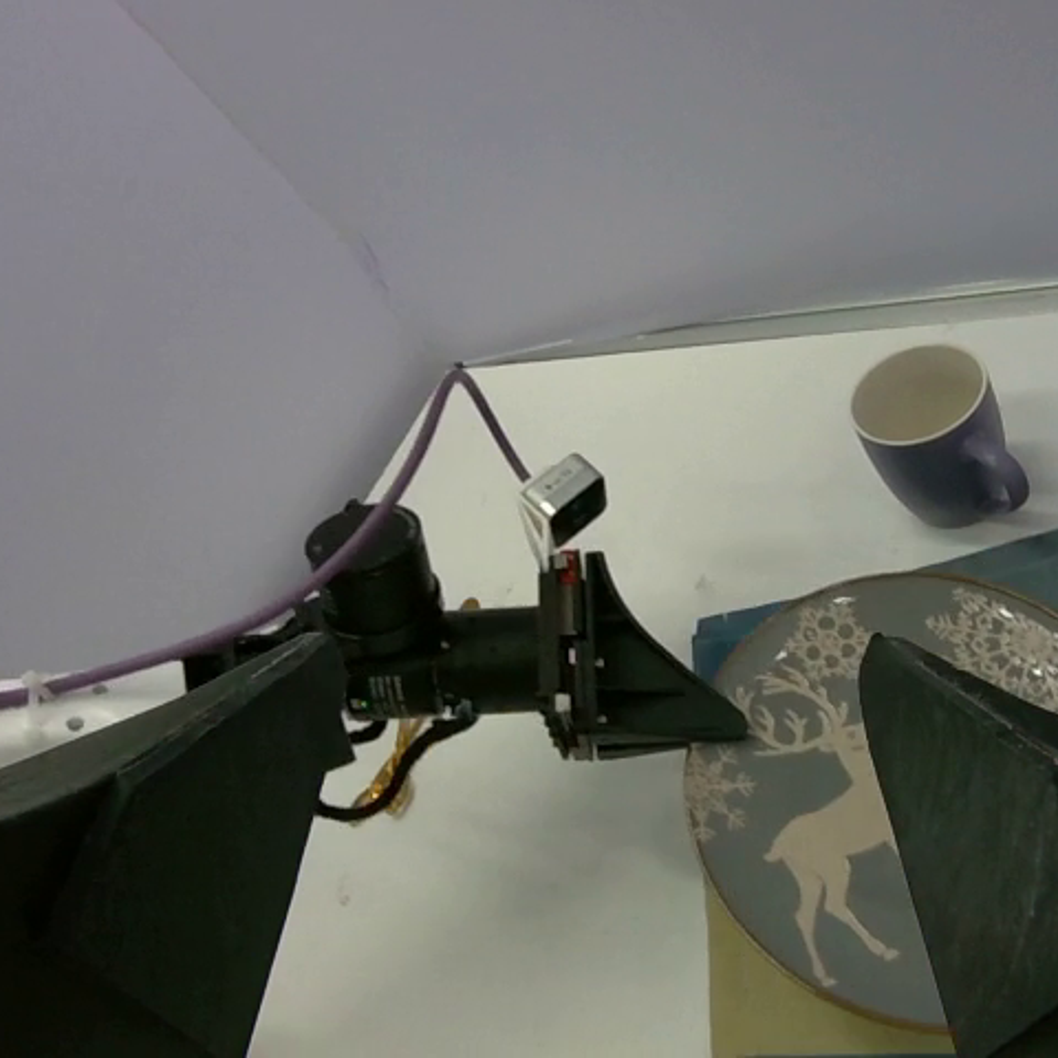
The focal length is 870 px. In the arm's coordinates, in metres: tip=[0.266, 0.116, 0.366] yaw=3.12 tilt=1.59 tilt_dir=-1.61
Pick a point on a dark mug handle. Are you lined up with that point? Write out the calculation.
Dark mug handle: pixel (1003, 474)
Where the gripper would land if lowered vertically: (1015, 1050)
Offset right in the picture ≈ 0.086 m
Offset up in the picture ≈ 0.253 m
Picture right, in the arm's axes = (cos(yaw), sin(yaw)) = (cos(3.12), sin(3.12)) = (-1.000, 0.022)
Picture up, in the arm's axes = (-sin(yaw), cos(yaw)) = (-0.022, -1.000)
Move = offset right · picture right + offset up · picture up = 0.086 · (-1.000, 0.022) + 0.253 · (-0.022, -1.000) = (-0.092, -0.251) m
New position = tip + move = (0.266, 0.116) + (-0.092, -0.251) = (0.174, -0.135) m
Distance to move = √((-0.092)² + (-0.251)²) = 0.267 m
Lined up (within 0.02 m)? 0.267 ≥ 0.02, so no
